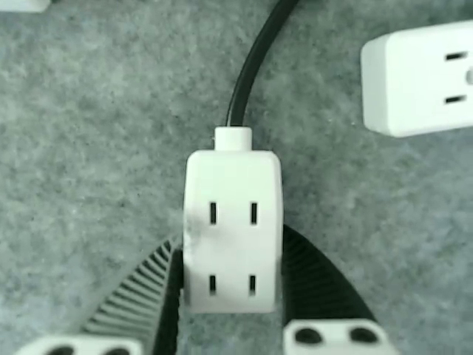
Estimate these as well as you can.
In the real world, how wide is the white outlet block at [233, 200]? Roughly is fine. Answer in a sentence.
The width of the white outlet block at [233, 200] is 3 cm.

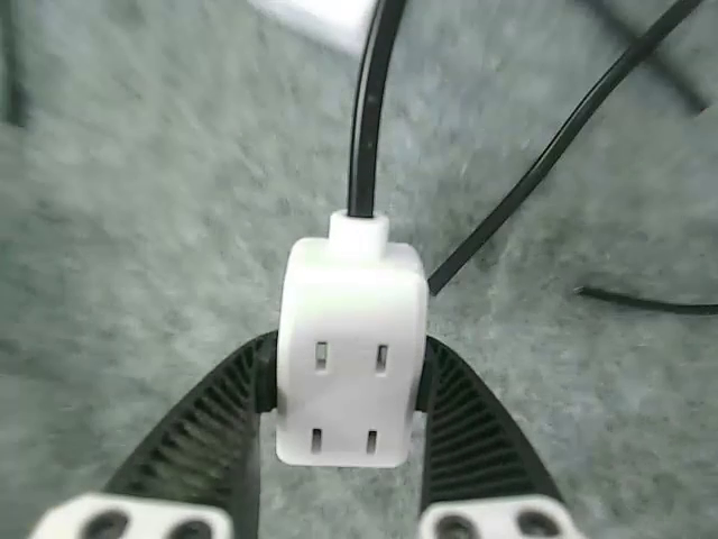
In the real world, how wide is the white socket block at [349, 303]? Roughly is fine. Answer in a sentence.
The width of the white socket block at [349, 303] is 3 cm.

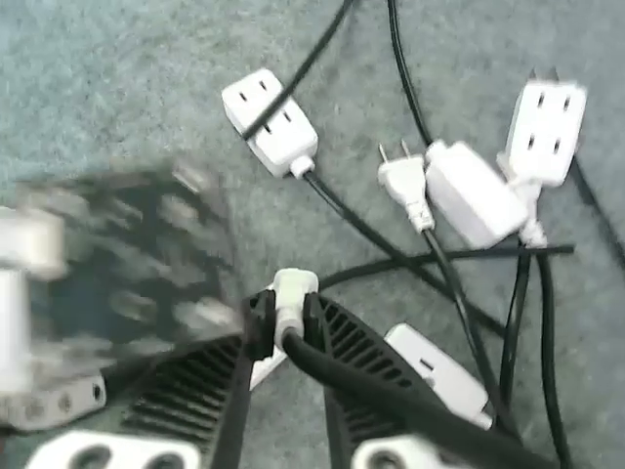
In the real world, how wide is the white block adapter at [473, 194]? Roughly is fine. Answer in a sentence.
The width of the white block adapter at [473, 194] is 3 cm.

